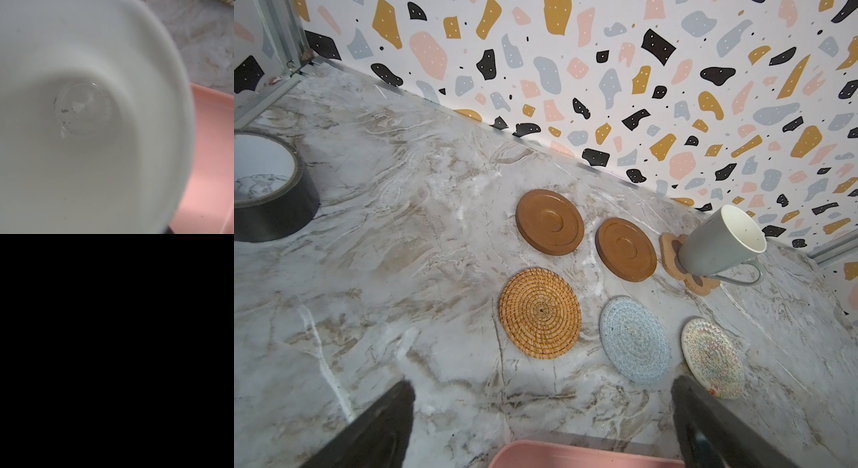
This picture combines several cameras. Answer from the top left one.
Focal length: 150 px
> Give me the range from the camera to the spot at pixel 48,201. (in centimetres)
Estimated at 7.6cm.
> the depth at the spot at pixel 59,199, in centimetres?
About 8.0cm.
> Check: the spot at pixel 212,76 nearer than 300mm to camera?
yes
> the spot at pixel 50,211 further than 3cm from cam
yes
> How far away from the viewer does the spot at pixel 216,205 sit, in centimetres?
16.3cm, roughly.
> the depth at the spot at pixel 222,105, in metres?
Close to 0.149m.
